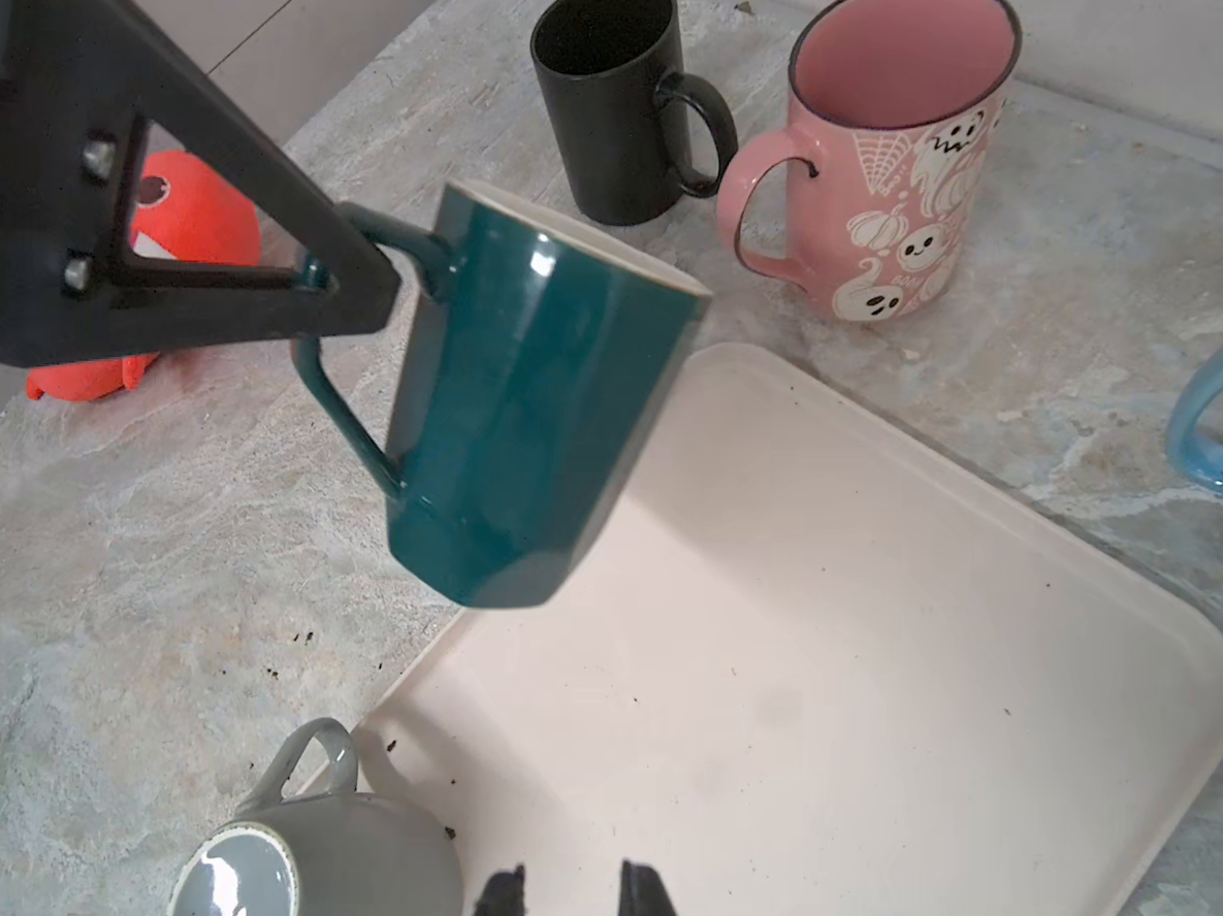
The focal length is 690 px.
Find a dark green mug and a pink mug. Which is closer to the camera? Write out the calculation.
Dark green mug: pixel (553, 322), depth ≈ 18.3 cm
Pink mug: pixel (904, 60), depth ≈ 31.7 cm
Depths: 18.3 < 31.7
Closer to the camera: dark green mug
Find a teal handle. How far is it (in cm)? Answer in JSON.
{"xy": [429, 249], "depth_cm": 18.8}
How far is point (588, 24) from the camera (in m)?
0.411
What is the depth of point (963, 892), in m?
0.268
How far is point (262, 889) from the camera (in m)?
0.238
